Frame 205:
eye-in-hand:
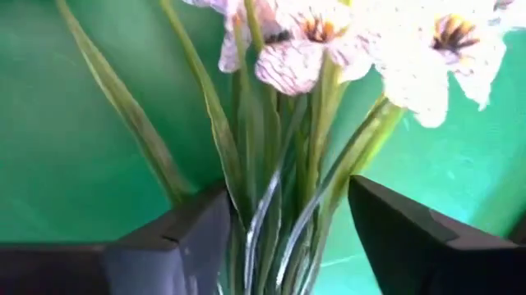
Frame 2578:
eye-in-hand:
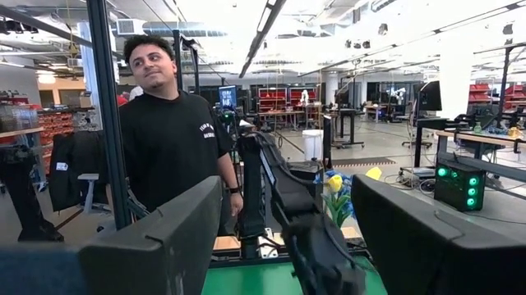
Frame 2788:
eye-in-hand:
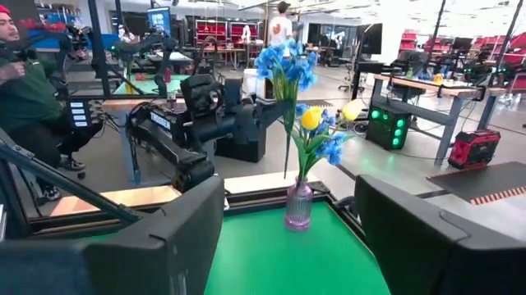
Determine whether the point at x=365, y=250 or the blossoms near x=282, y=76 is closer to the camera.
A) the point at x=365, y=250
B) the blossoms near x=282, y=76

B

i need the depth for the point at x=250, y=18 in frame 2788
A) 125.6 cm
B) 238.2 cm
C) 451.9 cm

C

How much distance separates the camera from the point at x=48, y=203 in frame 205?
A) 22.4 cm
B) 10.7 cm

B

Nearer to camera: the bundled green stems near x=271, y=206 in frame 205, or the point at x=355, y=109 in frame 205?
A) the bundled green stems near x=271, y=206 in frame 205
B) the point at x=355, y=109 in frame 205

A

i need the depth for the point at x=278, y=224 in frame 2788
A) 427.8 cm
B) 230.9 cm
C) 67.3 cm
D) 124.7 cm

C

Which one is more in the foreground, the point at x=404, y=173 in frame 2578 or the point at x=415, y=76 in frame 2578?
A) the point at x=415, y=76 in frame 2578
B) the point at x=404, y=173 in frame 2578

B

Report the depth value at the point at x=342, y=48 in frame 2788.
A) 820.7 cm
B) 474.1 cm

B

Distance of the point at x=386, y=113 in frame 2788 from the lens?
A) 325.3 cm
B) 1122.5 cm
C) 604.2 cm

A

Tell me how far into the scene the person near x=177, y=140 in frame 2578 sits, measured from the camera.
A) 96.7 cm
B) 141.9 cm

A

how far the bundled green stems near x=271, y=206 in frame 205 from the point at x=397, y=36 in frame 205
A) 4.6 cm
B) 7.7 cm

B

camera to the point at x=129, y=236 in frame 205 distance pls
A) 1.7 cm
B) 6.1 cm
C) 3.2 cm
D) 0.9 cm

B

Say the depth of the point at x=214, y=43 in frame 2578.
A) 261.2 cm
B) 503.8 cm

B

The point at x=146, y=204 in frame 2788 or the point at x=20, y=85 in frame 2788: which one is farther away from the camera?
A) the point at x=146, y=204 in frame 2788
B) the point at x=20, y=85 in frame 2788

B

